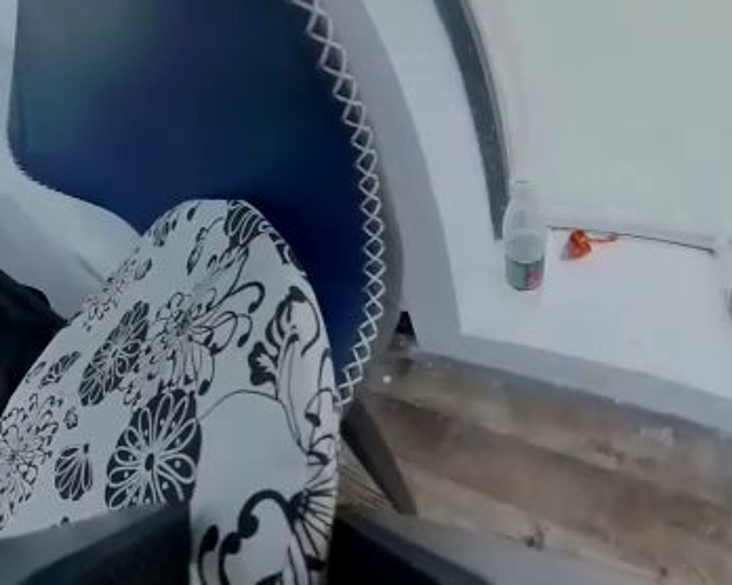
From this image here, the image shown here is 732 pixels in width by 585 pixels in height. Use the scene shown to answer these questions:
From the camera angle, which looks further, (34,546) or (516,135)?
(516,135)

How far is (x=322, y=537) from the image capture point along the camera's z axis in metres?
0.070

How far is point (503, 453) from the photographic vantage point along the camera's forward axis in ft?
1.800

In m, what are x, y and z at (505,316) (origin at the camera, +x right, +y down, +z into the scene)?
(0.247, 0.036, 0.579)

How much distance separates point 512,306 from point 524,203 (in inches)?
6.96

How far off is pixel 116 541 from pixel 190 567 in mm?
36

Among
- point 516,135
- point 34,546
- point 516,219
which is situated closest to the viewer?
point 34,546

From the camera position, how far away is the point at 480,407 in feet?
1.985

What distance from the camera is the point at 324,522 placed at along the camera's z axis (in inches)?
2.81

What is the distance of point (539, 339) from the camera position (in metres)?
0.552

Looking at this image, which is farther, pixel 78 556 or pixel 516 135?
pixel 516 135

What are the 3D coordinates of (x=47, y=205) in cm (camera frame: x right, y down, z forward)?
(-63.7, -22.8, 45.2)

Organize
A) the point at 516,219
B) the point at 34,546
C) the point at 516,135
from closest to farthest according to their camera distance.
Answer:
1. the point at 34,546
2. the point at 516,219
3. the point at 516,135

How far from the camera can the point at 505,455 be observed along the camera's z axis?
1.791 ft

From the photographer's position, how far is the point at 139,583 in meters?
0.040

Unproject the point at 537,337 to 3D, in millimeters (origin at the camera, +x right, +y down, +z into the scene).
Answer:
(297, 67, 553)

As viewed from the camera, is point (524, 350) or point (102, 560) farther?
point (524, 350)

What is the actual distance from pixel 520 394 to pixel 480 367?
3.57 inches

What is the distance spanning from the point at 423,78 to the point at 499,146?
20.7 centimetres

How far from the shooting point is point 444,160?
52.5 centimetres

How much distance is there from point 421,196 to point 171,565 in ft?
1.783

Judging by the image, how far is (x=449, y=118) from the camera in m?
0.514

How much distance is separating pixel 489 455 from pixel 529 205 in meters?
0.421
